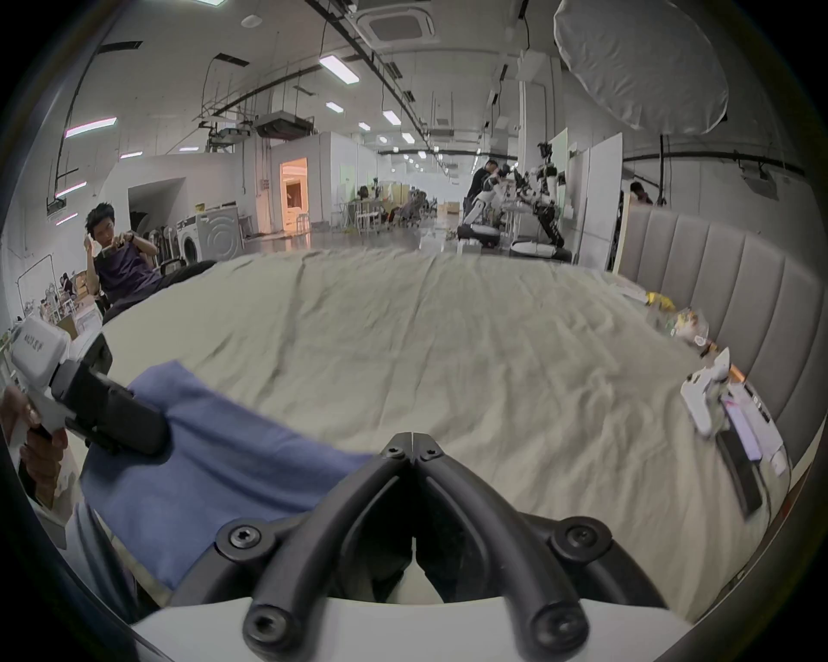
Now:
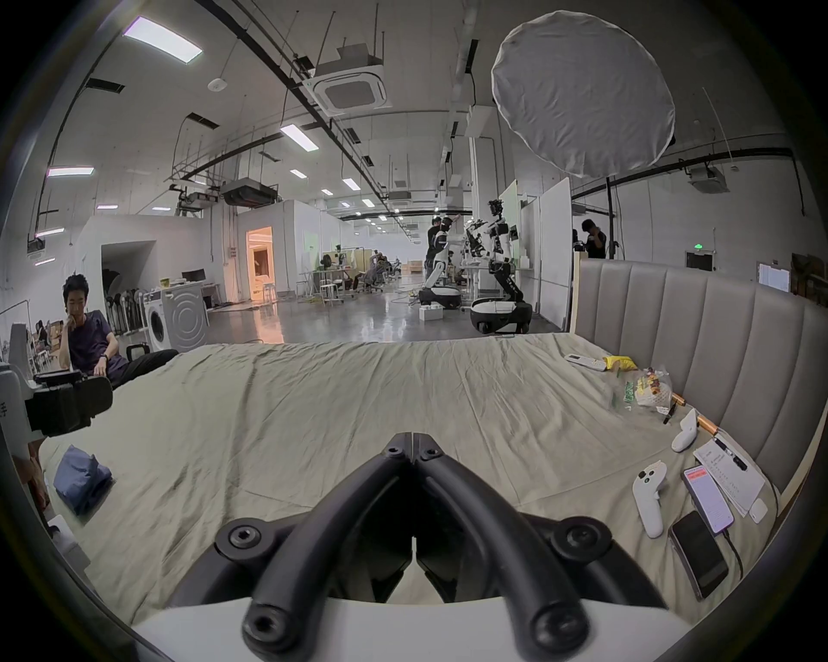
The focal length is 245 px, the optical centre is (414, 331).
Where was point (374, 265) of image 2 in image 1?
[412, 200]
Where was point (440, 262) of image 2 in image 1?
[481, 201]
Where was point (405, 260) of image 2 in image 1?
[442, 200]
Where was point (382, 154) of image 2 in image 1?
[425, 90]
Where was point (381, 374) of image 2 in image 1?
[436, 270]
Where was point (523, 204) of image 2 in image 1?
[572, 155]
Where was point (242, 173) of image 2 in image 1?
[275, 107]
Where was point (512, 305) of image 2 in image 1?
[553, 249]
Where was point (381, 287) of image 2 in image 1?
[417, 222]
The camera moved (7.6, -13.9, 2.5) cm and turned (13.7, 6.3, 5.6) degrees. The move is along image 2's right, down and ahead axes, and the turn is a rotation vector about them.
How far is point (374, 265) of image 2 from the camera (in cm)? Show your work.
Match in image 1: (412, 200)
Lens distortion: too large to triangulate
Depth ≈ 642.2 cm
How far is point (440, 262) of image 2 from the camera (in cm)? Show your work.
Match in image 1: (481, 201)
Lens distortion: too large to triangulate
Depth ≈ 387.7 cm
